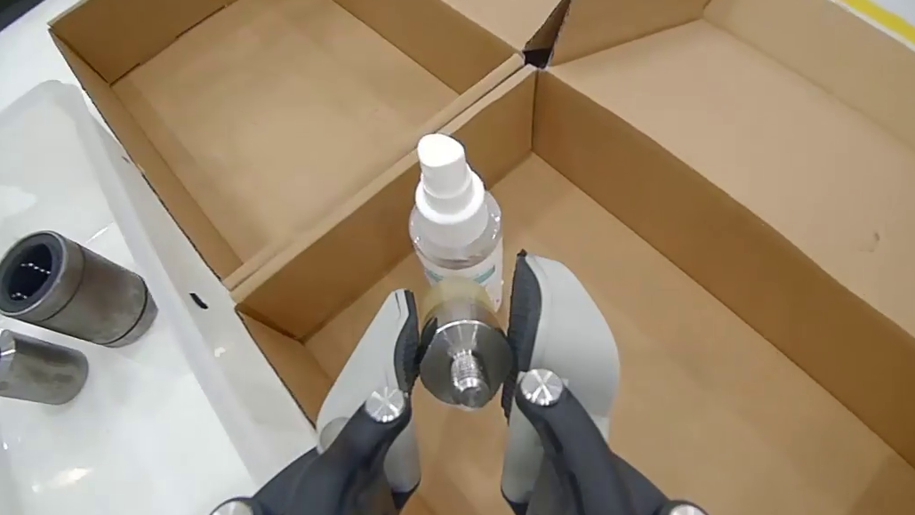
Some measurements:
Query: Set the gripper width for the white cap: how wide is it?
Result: 25 mm
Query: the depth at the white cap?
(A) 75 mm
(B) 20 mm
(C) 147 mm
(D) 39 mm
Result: (C) 147 mm
